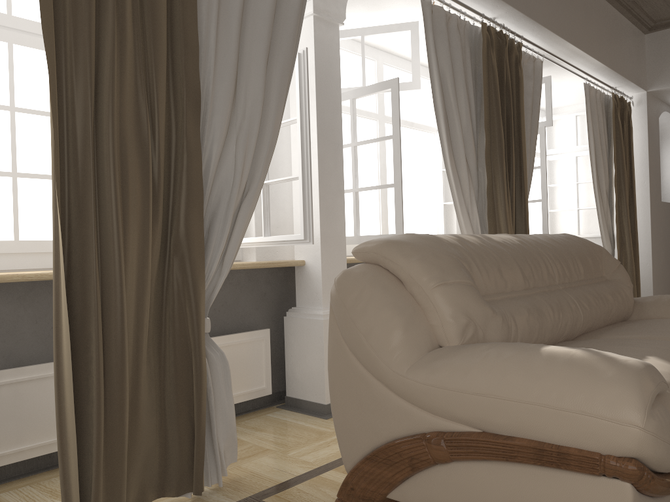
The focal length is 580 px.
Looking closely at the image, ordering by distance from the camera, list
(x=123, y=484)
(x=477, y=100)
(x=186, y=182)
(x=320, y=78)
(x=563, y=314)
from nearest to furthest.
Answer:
(x=123, y=484) < (x=186, y=182) < (x=563, y=314) < (x=320, y=78) < (x=477, y=100)

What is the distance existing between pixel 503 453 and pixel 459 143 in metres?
2.22

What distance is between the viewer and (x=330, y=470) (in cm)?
223

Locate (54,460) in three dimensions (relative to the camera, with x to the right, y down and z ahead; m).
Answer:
(-1.15, 0.86, 2.37)

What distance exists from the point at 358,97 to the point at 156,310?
1946 mm

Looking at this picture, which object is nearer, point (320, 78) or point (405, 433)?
point (405, 433)

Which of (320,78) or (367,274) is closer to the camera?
(367,274)

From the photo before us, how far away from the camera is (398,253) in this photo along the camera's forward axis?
1927mm

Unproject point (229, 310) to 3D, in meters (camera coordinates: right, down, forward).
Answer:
(-0.55, 0.31, 3.04)

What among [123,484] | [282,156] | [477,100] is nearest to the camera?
[123,484]

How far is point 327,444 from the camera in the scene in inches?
99.9

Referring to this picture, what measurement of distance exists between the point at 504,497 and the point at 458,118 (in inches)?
91.4

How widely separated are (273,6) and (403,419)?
5.43ft

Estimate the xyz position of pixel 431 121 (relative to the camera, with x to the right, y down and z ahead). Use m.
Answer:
(0.79, -1.06, 4.74)

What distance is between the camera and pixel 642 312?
2900 mm

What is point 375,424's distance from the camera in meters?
1.80

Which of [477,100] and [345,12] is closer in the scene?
[345,12]

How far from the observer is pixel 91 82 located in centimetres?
171

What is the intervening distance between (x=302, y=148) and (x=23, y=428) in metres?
1.62

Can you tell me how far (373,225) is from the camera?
13.8ft

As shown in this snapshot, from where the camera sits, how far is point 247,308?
10.3 feet

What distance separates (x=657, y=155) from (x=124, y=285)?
577cm

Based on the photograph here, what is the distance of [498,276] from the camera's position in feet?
6.90
